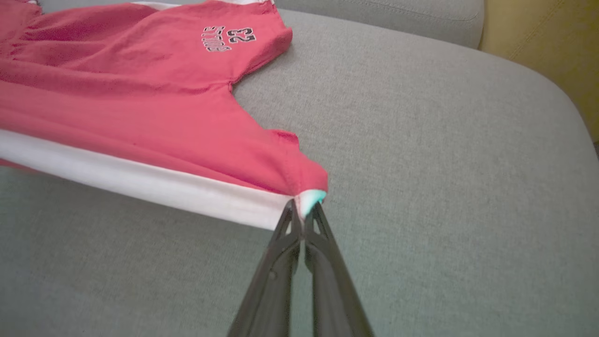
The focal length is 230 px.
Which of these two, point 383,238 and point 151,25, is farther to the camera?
point 151,25

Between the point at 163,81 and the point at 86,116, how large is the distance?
0.07 m

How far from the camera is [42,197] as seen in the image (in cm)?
19.1

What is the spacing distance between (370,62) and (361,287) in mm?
251

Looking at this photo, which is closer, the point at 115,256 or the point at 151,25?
the point at 115,256

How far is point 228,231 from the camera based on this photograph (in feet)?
0.61

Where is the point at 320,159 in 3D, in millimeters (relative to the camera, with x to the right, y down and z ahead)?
(19, -26, 214)

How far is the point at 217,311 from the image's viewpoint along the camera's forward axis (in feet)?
0.55

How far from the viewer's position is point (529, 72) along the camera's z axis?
305 millimetres

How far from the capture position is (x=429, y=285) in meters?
0.18

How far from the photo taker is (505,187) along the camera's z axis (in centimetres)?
21.5

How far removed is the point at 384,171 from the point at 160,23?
0.31 meters

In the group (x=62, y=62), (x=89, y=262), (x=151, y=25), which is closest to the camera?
(x=89, y=262)

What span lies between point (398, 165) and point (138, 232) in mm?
232

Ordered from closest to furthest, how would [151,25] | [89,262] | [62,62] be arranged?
[89,262], [62,62], [151,25]

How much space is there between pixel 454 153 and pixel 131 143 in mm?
288

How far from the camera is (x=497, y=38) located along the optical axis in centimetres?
39.7

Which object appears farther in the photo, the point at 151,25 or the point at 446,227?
the point at 151,25

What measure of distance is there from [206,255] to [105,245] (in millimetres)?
82

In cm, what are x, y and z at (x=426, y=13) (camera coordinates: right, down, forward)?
(22.3, -30.7, 39.5)

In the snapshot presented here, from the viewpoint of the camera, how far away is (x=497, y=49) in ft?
1.31

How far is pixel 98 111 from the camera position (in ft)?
0.65

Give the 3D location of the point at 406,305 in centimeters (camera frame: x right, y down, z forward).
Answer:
(8.0, 8.9, 17.2)
